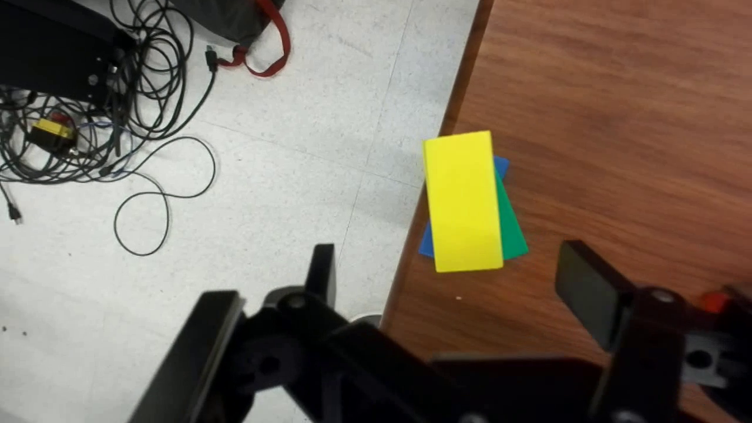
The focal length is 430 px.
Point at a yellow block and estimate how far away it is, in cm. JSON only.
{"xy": [464, 202], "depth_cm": 18.5}
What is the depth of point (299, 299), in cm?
11.6
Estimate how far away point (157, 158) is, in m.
1.138
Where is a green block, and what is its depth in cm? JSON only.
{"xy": [511, 229], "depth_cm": 19.6}
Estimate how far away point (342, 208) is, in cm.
105.3
